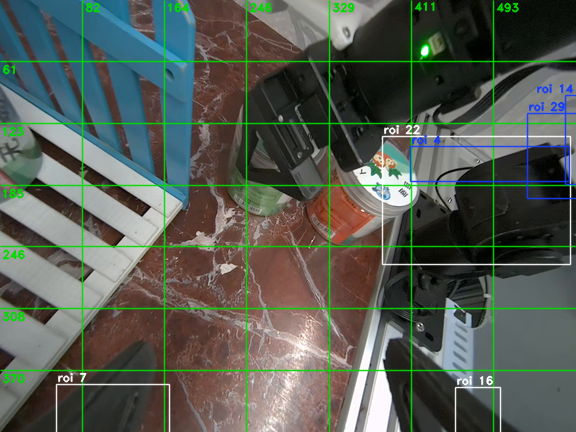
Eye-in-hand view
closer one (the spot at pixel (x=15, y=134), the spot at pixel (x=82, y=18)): the spot at pixel (x=82, y=18)
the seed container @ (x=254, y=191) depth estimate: 22.9 cm
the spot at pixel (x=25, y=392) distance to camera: 13.5 cm
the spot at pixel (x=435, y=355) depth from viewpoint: 27.3 cm
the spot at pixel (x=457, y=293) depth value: 32.6 cm
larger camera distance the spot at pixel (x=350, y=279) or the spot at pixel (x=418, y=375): the spot at pixel (x=350, y=279)
